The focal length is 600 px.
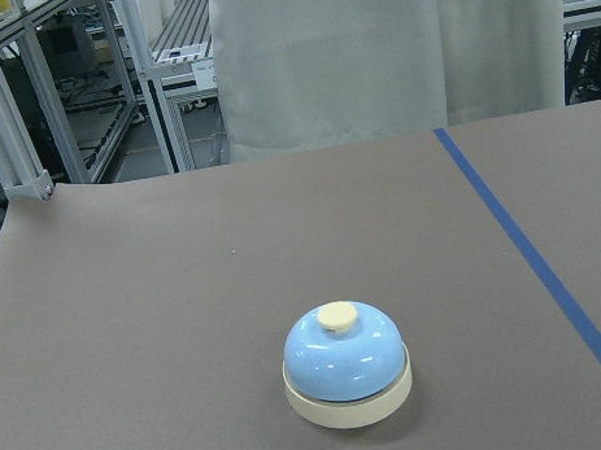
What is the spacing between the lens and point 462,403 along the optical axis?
0.945 feet

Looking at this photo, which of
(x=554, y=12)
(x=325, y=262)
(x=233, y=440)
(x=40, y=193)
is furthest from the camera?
(x=554, y=12)

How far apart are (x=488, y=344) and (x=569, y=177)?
0.666 feet

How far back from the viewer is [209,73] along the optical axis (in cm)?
111.4

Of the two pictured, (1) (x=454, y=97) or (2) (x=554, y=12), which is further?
(1) (x=454, y=97)

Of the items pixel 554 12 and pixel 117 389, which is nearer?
pixel 117 389

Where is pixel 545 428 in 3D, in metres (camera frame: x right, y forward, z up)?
(0.111, 0.268, -0.092)

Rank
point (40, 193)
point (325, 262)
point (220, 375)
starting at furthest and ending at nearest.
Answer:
1. point (40, 193)
2. point (325, 262)
3. point (220, 375)

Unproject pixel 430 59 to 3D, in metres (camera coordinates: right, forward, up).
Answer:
(0.224, 1.058, 0.286)

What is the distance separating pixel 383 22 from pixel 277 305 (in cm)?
78.9

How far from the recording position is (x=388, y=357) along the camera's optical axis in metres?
0.283

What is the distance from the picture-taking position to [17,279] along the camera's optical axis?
46.4cm

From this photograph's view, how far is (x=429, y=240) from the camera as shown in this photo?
0.421 metres

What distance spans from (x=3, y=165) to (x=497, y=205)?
421 mm

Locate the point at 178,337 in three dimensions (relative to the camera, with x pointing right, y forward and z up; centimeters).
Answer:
(-7.6, 37.1, -7.0)

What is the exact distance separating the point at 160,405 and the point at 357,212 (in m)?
0.221

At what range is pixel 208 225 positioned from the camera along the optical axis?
49.5cm

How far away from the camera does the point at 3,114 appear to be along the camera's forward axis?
20.42 inches

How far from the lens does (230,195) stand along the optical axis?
53.7cm

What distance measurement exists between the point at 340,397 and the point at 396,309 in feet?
0.318

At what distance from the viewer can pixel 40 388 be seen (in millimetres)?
350

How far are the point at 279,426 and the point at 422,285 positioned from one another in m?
0.135

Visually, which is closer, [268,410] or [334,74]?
[268,410]
